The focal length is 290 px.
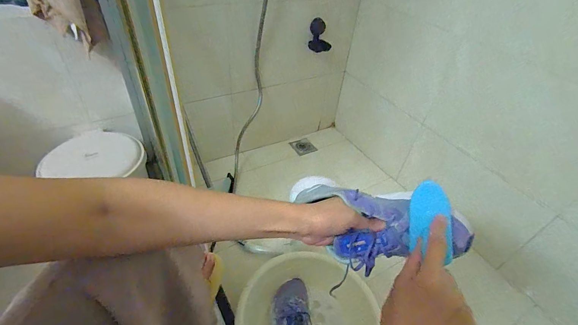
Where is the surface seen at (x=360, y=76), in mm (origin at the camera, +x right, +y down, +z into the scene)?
(318, -383, 1294)

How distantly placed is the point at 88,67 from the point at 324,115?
0.892 meters

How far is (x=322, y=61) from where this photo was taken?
1173 millimetres

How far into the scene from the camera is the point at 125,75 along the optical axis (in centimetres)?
85.6

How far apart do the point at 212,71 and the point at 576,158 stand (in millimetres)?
1092

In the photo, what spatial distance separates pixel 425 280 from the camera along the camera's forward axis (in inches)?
11.53

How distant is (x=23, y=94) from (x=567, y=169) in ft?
4.730

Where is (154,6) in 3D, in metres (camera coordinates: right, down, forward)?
(-0.354, -0.411, 0.762)

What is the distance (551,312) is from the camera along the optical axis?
0.886m

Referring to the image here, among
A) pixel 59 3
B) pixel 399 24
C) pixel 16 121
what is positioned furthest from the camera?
pixel 399 24

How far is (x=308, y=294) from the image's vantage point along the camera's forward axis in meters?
0.827

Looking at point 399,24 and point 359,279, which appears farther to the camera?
point 399,24

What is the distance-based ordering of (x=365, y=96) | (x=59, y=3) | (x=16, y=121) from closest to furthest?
(x=59, y=3) < (x=16, y=121) < (x=365, y=96)

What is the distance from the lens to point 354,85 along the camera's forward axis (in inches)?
52.29

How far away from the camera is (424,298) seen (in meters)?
0.285

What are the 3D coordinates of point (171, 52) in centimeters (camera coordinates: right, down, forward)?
(-37.3, -34.9, 91.9)

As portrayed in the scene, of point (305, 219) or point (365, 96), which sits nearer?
point (305, 219)

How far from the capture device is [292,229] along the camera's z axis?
13.88 inches

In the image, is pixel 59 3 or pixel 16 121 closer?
pixel 59 3

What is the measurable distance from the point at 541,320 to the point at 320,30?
1202 mm

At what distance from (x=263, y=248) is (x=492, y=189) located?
2.404 ft

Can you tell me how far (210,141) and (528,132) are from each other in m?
1.084

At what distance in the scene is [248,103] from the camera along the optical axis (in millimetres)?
1155
